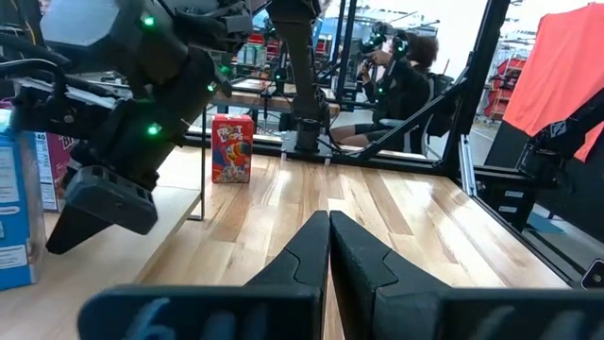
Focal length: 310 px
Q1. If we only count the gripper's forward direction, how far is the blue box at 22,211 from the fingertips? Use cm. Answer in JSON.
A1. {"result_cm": 10.5}

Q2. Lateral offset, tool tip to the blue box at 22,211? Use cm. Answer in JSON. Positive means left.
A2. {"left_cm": 22.1}

